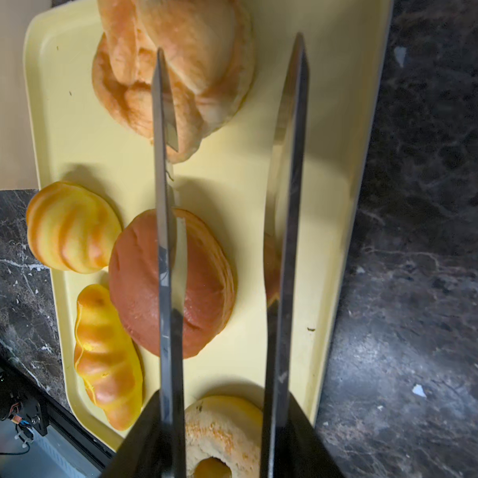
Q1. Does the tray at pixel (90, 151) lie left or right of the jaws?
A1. Left

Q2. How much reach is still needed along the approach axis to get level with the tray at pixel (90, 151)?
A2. About 17.4 centimeters

